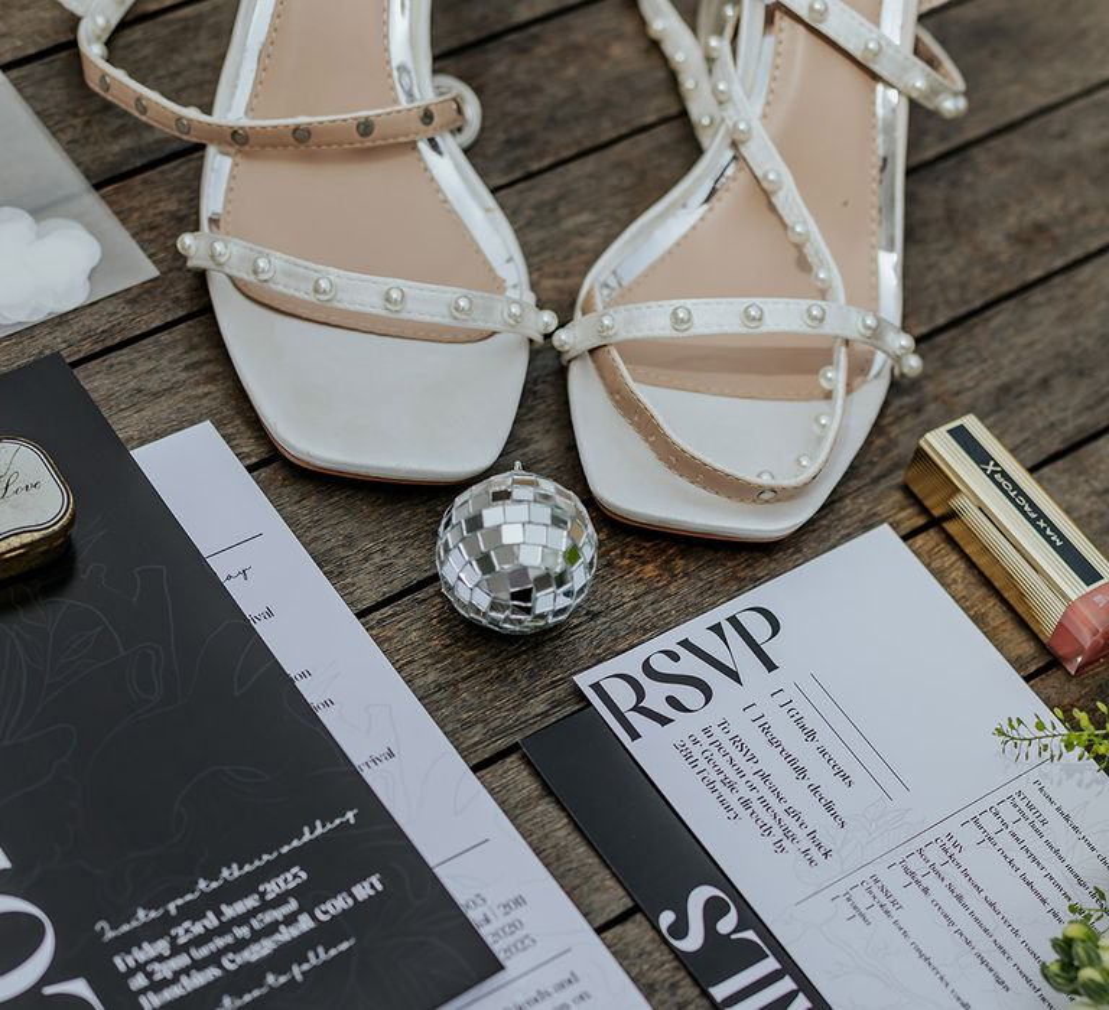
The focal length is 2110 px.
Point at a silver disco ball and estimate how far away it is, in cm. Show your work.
Pixel: (516, 553)
Edges: (483, 624), (550, 481)
Apparent span = √((550 - 483)² + (624 - 481)²) = 158 px
Actual span ≈ 3.7 cm
Depth = focal length × actual span / apparent span = 2110 × 3.7 / 158 = 49.4 cm
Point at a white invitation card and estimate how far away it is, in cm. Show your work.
Pixel: (862, 787)
Edges: (689, 622), (1066, 999)
Apparent span = √((1066 - 689)² + (999 - 622)²) = 533 px
Actual span ≈ 12.9 cm
Depth = focal length × actual span / apparent span = 2110 × 12.9 / 533 = 51.1 cm
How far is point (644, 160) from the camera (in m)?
0.621
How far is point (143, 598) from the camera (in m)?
0.507
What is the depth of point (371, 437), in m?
0.532
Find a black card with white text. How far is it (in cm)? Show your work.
Pixel: (666, 867)
Edges: (548, 726), (784, 1009)
Apparent span = √((784 - 548)² + (1009 - 726)²) = 368 px
Actual span ≈ 8.6 cm
Depth = focal length × actual span / apparent span = 2110 × 8.6 / 368 = 49.3 cm
